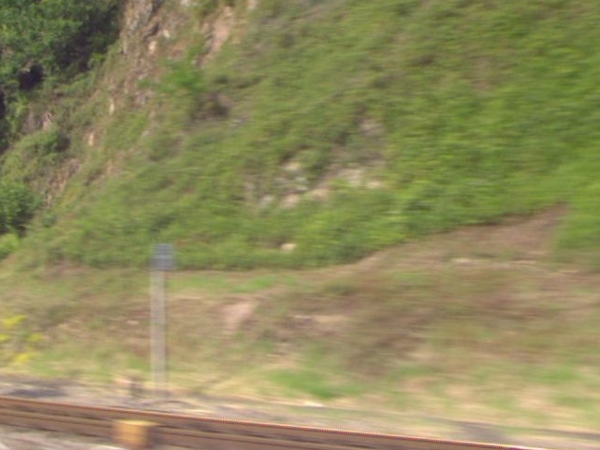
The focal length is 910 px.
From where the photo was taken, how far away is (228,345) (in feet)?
52.1

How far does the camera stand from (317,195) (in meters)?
20.9

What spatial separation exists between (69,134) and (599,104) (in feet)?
141

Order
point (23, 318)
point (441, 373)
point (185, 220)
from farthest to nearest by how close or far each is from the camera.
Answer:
1. point (185, 220)
2. point (23, 318)
3. point (441, 373)

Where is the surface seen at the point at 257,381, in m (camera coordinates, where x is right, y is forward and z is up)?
(-0.68, 14.39, -2.37)

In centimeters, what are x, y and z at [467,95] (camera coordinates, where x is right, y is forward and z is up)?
(338, 1999, 256)

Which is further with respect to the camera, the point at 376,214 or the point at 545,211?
the point at 376,214

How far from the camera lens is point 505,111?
61.5 feet

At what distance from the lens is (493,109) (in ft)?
63.9

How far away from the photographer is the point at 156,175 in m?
24.7

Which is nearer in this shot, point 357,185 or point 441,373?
point 441,373

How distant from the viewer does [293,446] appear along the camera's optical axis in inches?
345

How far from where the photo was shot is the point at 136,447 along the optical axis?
8152 millimetres

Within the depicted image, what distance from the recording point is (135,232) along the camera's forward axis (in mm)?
22508

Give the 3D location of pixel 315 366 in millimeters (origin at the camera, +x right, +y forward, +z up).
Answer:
(206, 14186, -2101)

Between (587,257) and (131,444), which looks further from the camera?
(587,257)

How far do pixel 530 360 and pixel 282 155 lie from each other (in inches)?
394

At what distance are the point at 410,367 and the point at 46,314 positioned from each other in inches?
358

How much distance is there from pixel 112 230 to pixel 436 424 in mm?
13149

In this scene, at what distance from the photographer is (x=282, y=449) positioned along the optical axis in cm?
880

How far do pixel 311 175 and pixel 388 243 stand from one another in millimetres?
3607

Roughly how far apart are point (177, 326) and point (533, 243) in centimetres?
643

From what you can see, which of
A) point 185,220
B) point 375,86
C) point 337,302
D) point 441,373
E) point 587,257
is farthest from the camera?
point 185,220
